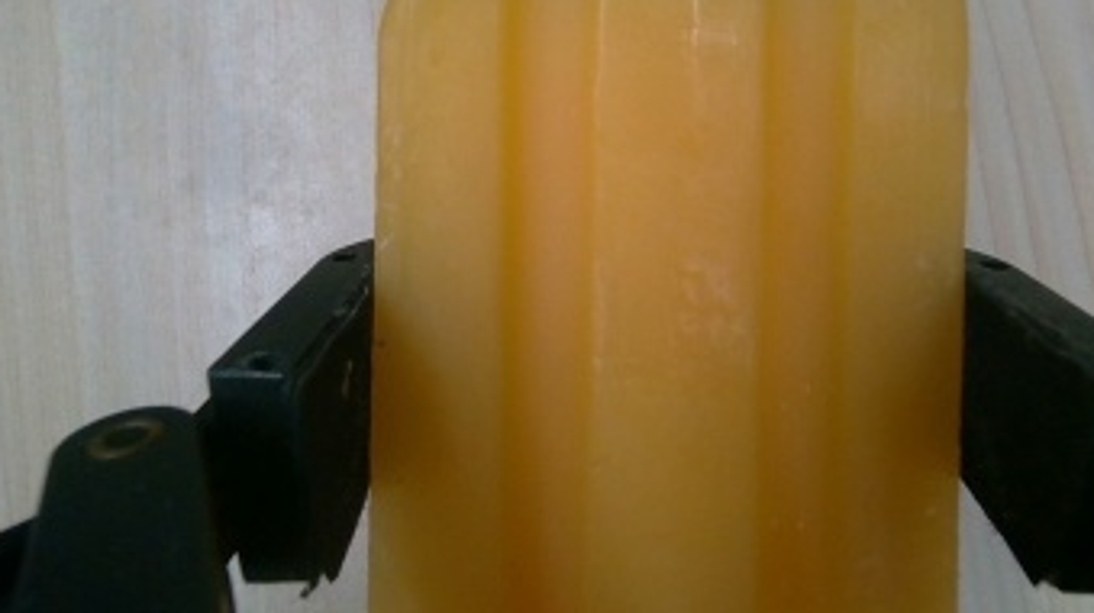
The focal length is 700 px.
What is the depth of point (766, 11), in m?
0.080
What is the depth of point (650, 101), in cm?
7.8
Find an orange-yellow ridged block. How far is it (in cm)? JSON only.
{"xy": [676, 111], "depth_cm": 7.8}
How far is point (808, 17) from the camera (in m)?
0.081
